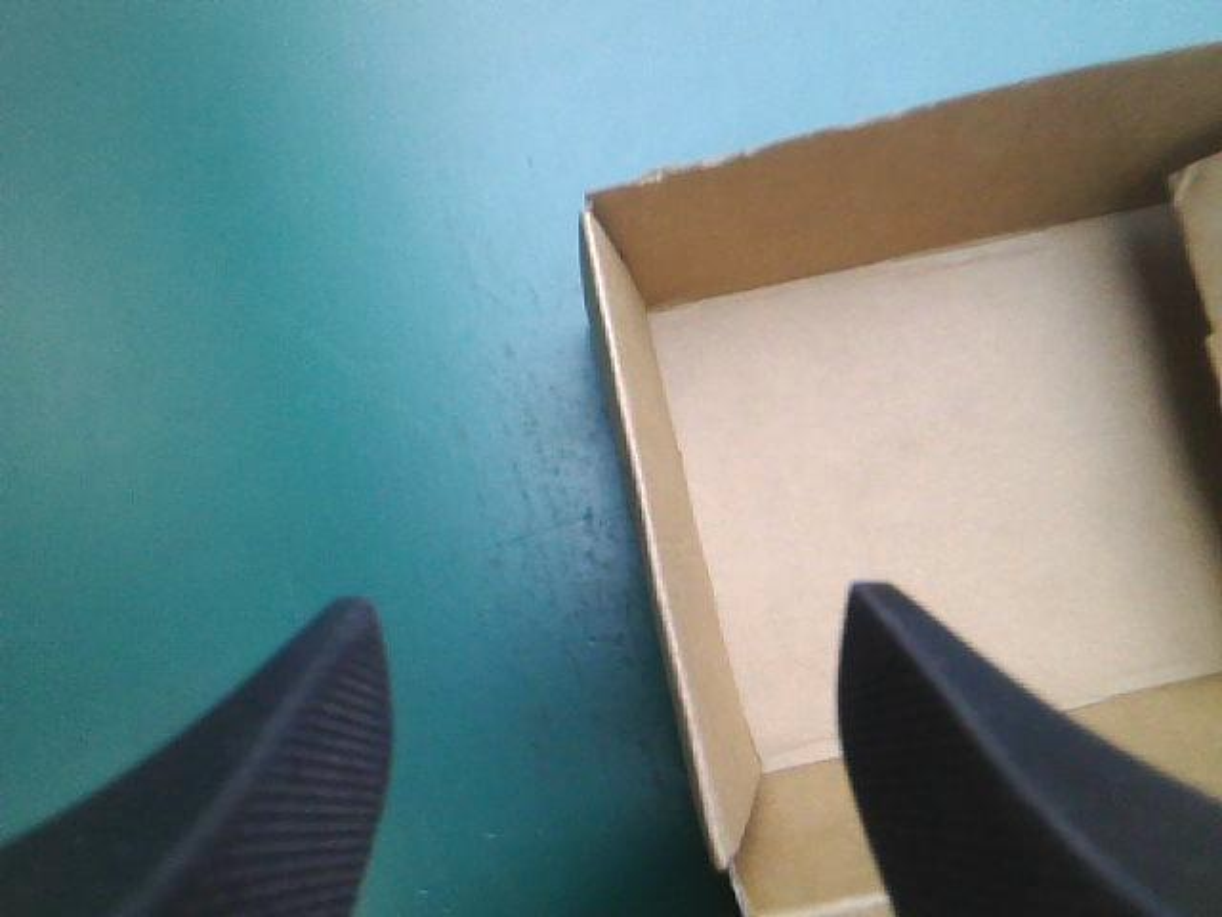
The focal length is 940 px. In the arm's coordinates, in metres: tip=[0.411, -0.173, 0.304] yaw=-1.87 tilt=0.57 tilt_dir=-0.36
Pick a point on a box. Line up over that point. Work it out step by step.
Box: pixel (902, 344)
Spot straight below the gripper: (588, 628)
Gap right in the image ≈ 0.122 m
Gap up in the image ≈ 0.101 m
Image right, in the arm's axes = (cos(yaw), sin(yaw)) = (cos(-1.87), sin(-1.87)) = (-0.295, -0.956)
Image up, in the arm's axes = (-sin(yaw), cos(yaw)) = (0.956, -0.295)
Move = gap right · image right + gap up · image up = 0.122 · (-0.295, -0.956) + 0.101 · (0.956, -0.295) = (0.061, -0.146) m
Target = tip + move = (0.411, -0.173) + (0.061, -0.146) = (0.472, -0.319) m
Length of the move = √(0.061² + (-0.146)²) = 0.158 m
Already lined up (within 0.02 m)? 0.158 ≥ 0.02, so no
